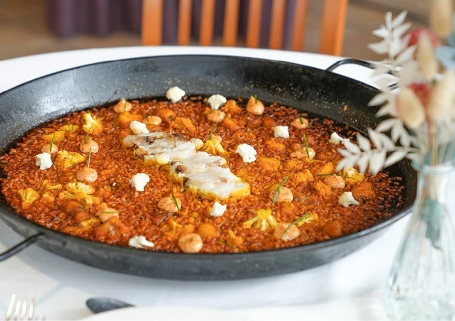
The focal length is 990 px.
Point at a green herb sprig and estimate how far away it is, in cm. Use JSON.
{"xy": [295, 223], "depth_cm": 108.4}
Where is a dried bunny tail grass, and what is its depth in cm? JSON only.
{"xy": [426, 58], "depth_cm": 83.6}
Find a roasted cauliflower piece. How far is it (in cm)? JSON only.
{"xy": [80, 194], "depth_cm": 113.5}
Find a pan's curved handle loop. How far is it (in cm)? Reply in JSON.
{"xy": [358, 63], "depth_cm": 132.4}
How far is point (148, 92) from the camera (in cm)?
141.3
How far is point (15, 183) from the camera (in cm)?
116.4
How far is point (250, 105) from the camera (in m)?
1.363
